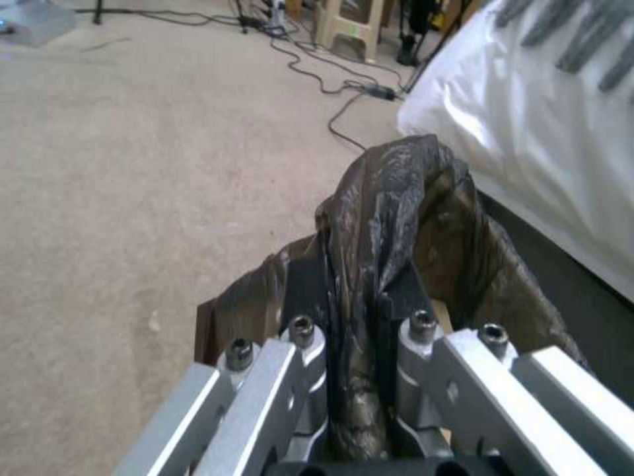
nearer the camera, the spot at pixel 89,273 or the spot at pixel 19,68:
the spot at pixel 89,273
camera range to the spot at pixel 573,293:
0.544 m
the spot at pixel 142,88 distance from lens:
1.036 m
the spot at pixel 378,66 distance from lens:
1.940 m
distance camera to the spot at pixel 34,54:
1.007 m
